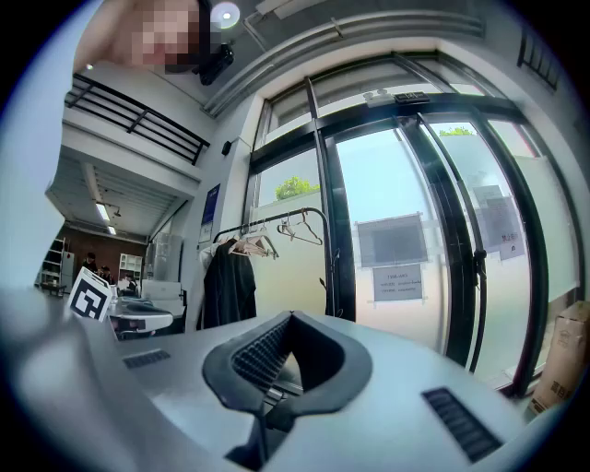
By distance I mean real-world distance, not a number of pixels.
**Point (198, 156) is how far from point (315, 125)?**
approx. 219.4 centimeters

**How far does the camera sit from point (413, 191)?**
approx. 73.4 centimeters

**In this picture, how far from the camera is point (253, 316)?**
approx. 103.3 centimeters

